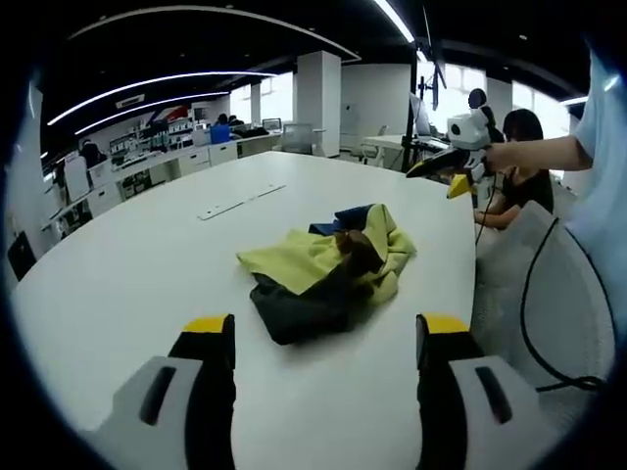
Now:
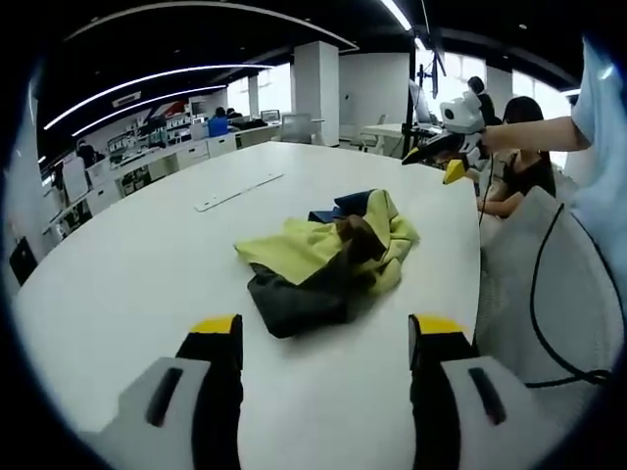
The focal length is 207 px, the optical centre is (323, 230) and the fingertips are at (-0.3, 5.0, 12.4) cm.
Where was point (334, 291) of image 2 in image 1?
[334, 302]
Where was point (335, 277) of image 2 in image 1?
[335, 289]
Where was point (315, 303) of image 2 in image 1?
[316, 312]
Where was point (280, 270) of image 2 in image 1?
[282, 281]
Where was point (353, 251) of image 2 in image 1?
[352, 263]
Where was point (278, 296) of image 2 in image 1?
[280, 305]
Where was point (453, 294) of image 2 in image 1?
[448, 305]
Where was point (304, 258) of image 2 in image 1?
[305, 270]
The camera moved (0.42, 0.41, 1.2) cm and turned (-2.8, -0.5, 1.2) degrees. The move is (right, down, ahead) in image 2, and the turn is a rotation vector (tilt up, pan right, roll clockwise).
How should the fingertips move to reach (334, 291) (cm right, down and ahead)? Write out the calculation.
In image 1: (334, 302)
Lens distortion: small
Without the rotation = (334, 302) rotated by (2.8, 0.5, -1.2) degrees = (337, 291)
Parallax in x = 337 − 334 = 3 px, too small to triangulate
Estimated depth ≈ 20.7 cm
Right of the camera ≈ 1.2 cm
Down from the camera ≈ 6.3 cm
Offset = (right, down, depth) − fingertips = (1.2, 6.3, 20.7) − (-0.3, 5.0, 12.4) = (1.5, 1.3, 8.3) cm
Between the fingers? no
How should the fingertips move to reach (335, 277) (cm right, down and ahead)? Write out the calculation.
In image 1: (335, 289)
Lens distortion: small
Without the rotation = (335, 289) rotated by (2.8, 0.5, -1.2) degrees = (338, 278)
Parallax in x = 338 − 335 = 3 px, too small to triangulate
Estimated depth ≈ 21.5 cm
Right of the camera = (x − centre x) × depth ÷ focal length = (335 − 323) × 21.5 ÷ 207 = 1.2 cm
Down from the camera = (y − centre y) × depth ÷ focal length = (277 − 230) × 21.5 ÷ 207 = 4.9 cm
Offset = (right, down, depth) − fingertips = (1.2, 4.9, 21.5) − (-0.3, 5.0, 12.4) = (1.5, -0.1, 9.1) cm
Between the fingers? no
